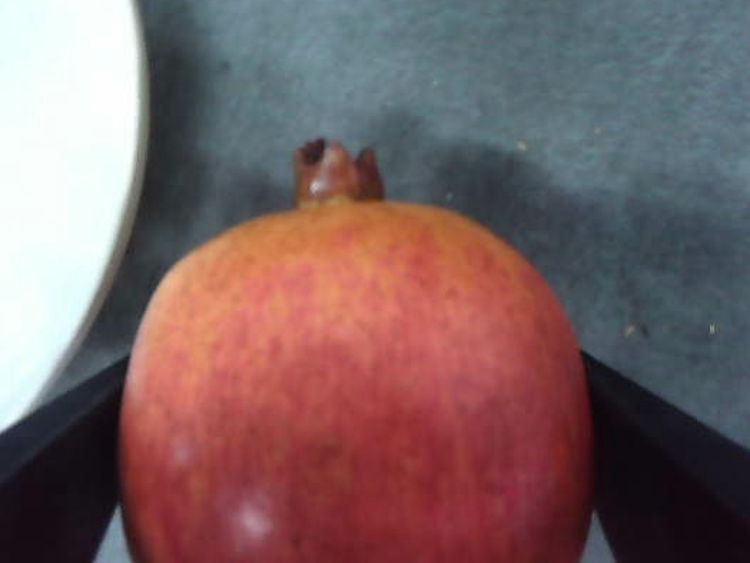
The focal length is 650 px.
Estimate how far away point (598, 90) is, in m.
0.14
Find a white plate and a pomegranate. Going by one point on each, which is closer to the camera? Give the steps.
White plate: pixel (16, 139), depth ≈ 16.6 cm
Pomegranate: pixel (357, 387), depth ≈ 7.5 cm
Compare the depths: 7.5 < 16.6
Answer: pomegranate
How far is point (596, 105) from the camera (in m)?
0.14
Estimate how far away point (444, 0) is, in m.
0.15
